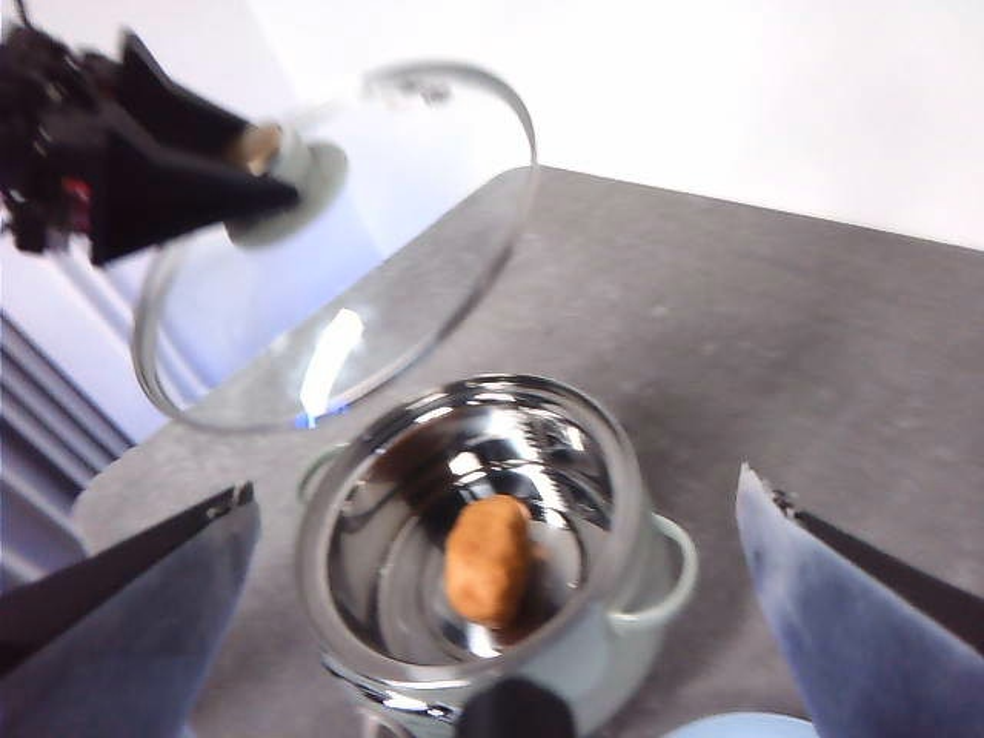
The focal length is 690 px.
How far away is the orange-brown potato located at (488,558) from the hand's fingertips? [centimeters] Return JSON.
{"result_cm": 34.0}
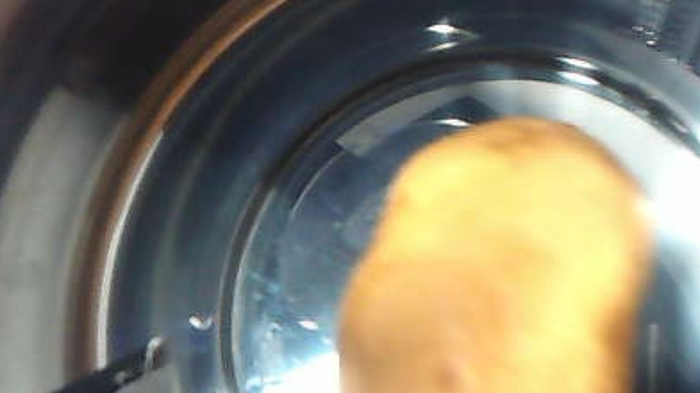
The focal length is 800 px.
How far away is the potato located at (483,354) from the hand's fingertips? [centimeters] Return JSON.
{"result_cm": 0.5}
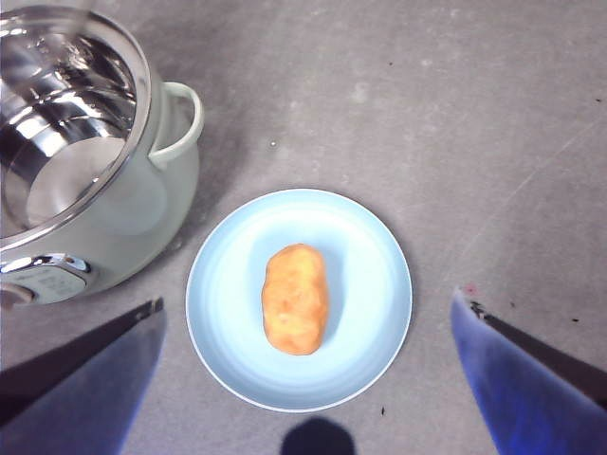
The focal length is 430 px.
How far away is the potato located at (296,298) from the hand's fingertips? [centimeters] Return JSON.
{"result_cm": 21.2}
